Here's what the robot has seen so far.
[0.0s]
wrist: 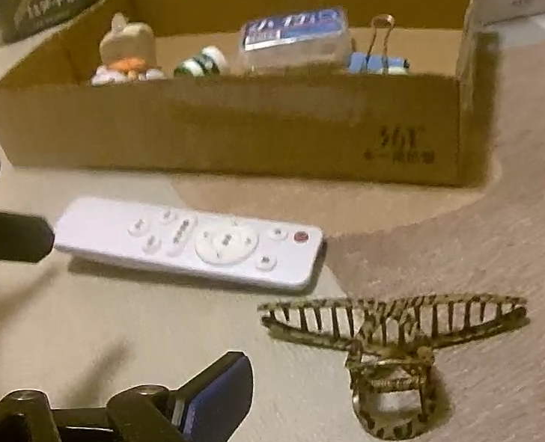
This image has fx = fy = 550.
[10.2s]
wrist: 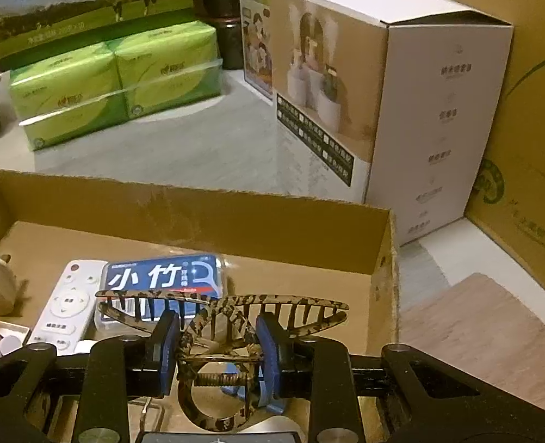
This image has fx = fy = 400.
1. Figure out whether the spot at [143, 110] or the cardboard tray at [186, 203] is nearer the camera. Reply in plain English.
The cardboard tray at [186, 203] is nearer.
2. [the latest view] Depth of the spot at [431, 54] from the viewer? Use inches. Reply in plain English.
Looks like 8.2 in.
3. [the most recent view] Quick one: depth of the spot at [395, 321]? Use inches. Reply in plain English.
Approximately 7.4 in.
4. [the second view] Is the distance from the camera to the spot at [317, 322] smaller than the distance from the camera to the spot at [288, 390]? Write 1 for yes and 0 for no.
0
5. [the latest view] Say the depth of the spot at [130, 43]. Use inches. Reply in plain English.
It's about 16.9 in away.
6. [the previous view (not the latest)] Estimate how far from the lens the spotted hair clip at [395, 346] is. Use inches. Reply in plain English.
7.9 in.
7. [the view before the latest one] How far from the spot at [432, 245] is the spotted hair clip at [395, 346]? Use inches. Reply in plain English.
It comes to 2.6 in.
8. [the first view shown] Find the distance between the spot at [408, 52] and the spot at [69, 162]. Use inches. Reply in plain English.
My estimate is 10.2 in.
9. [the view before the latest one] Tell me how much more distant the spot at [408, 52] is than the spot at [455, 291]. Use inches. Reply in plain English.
It's 6.8 in farther away.
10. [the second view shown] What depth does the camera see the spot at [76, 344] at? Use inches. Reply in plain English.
Looks like 8.8 in.
